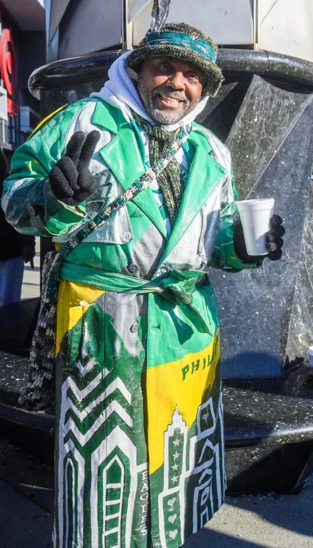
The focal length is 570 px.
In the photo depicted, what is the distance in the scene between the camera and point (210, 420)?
203 centimetres

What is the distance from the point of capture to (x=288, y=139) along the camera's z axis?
354cm

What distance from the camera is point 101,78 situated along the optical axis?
3.42 meters

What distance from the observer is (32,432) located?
304 centimetres

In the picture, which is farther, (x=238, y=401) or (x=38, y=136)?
(x=238, y=401)

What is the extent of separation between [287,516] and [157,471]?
1207 millimetres

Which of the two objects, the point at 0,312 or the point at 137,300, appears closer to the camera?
the point at 137,300

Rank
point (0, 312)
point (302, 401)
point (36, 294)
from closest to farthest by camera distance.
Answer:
point (302, 401) → point (0, 312) → point (36, 294)

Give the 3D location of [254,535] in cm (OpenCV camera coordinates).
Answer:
(45, 121, 263)

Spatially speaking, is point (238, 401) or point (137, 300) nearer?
point (137, 300)

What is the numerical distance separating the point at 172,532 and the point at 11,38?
22.1 m

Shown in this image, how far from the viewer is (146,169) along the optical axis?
6.03 ft

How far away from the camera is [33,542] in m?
2.59

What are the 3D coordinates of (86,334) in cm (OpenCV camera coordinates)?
(-23, 19, 183)

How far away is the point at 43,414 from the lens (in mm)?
2669

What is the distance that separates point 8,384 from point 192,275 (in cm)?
160

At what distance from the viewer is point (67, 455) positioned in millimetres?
1883

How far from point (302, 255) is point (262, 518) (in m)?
1.64

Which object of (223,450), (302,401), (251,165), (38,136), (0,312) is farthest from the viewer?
(0,312)

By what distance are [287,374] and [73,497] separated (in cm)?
174

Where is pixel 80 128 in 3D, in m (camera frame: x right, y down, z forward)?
(-0.24, -0.46, 1.81)

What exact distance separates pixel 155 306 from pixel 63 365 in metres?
0.36

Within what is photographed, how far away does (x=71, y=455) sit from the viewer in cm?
188
